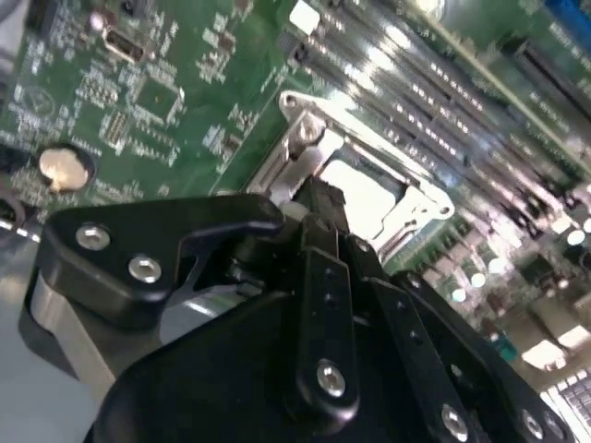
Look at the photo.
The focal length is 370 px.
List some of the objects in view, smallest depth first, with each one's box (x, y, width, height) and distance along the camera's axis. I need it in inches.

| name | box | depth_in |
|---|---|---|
| RAM slot | [326, 0, 245, 183] | 5.3 |
| green motherboard | [0, 0, 591, 272] | 5.9 |

